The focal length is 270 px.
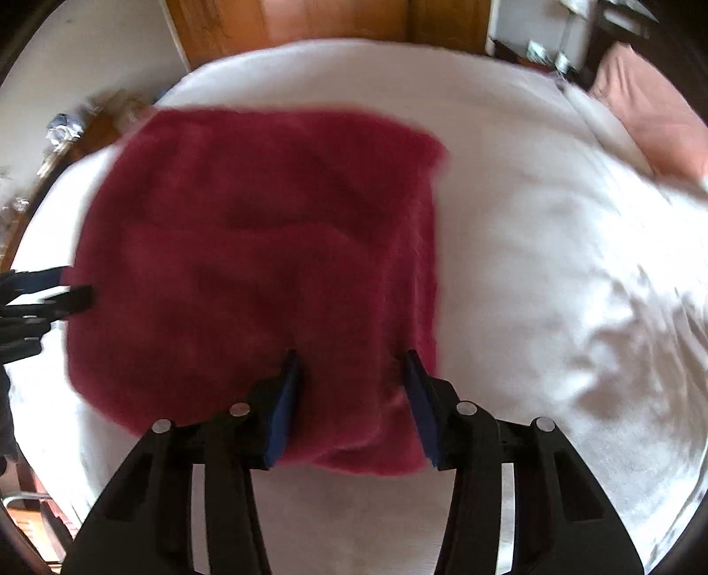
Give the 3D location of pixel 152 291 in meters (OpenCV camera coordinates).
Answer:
(-0.104, -0.001, 0.117)

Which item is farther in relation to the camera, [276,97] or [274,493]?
[276,97]

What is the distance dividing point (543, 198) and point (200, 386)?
0.284 meters

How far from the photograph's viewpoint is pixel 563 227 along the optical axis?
7.06 inches

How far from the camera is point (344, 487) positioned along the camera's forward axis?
0.132m

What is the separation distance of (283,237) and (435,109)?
243 mm

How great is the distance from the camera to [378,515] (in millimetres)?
123

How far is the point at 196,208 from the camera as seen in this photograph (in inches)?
5.03

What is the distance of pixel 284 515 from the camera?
12.5 centimetres

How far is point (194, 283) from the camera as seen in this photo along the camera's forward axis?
4.62 inches

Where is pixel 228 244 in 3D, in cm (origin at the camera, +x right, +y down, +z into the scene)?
(-5.8, -2.3, 11.9)

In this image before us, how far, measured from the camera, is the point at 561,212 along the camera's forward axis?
0.184 meters

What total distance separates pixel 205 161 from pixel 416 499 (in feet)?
0.781

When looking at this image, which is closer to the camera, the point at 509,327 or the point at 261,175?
the point at 261,175

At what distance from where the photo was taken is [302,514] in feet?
0.411

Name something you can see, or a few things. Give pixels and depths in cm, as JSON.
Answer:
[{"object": "pants", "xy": [256, 266], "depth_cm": 11.5}, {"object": "white bed cover", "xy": [553, 288], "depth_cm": 16.4}]

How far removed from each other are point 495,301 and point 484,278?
0.018m
